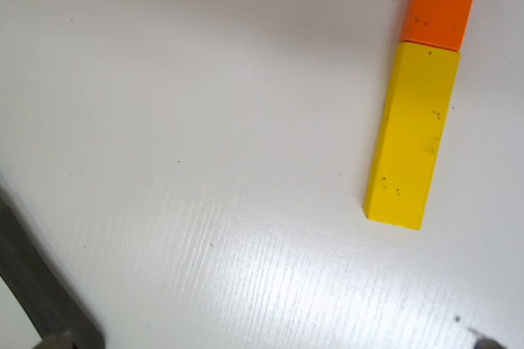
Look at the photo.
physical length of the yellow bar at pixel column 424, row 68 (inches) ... 3.5
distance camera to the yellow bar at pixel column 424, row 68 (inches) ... 8.2
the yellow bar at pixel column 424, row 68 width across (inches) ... 1.2
